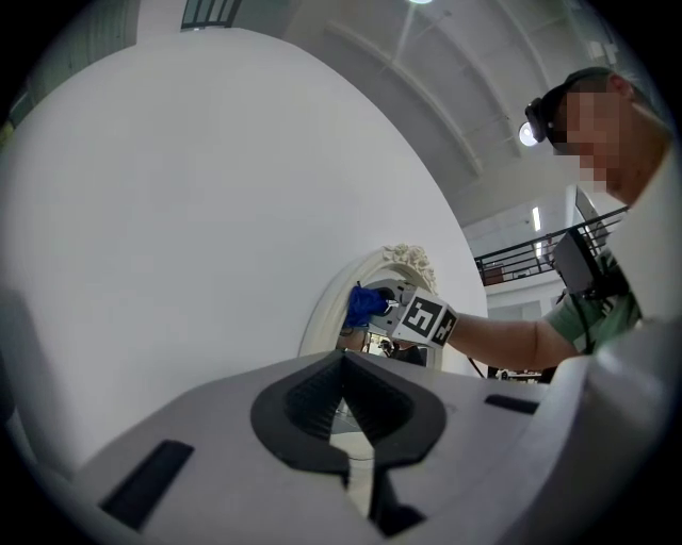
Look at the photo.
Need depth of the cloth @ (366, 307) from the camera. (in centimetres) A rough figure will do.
32

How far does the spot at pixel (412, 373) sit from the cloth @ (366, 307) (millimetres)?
242

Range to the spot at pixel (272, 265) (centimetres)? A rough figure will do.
29

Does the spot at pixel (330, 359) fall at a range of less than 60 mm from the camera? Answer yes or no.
No.

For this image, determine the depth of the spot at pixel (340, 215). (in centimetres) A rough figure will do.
43

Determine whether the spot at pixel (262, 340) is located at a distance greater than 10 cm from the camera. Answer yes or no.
Yes.

